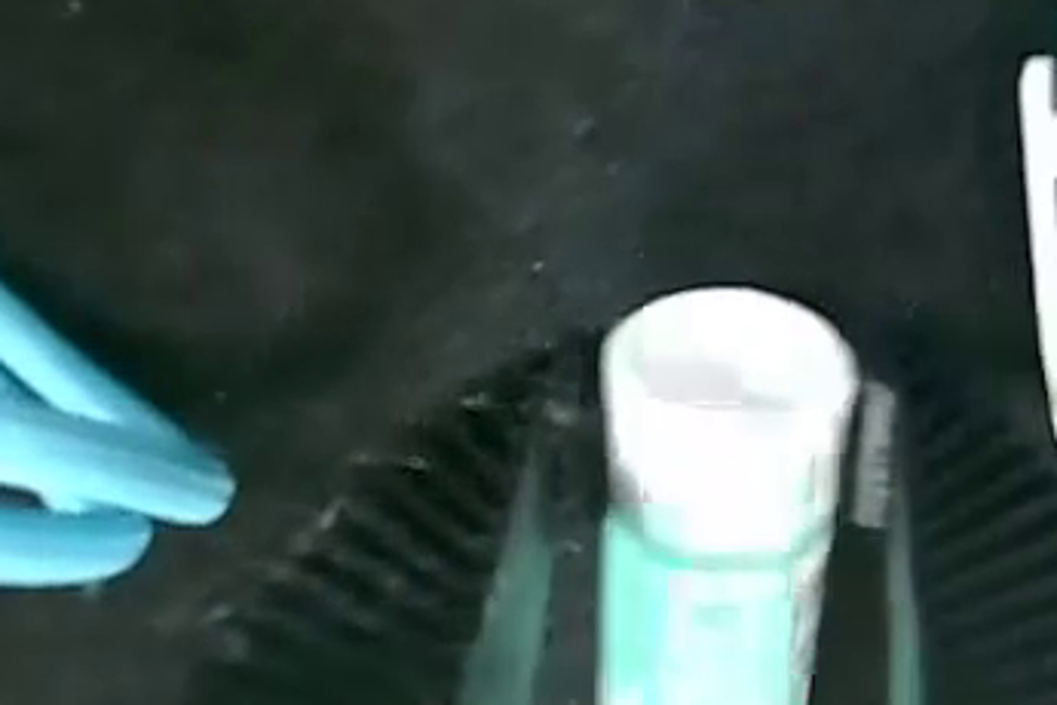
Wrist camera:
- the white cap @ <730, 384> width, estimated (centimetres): 2
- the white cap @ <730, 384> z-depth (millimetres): 118
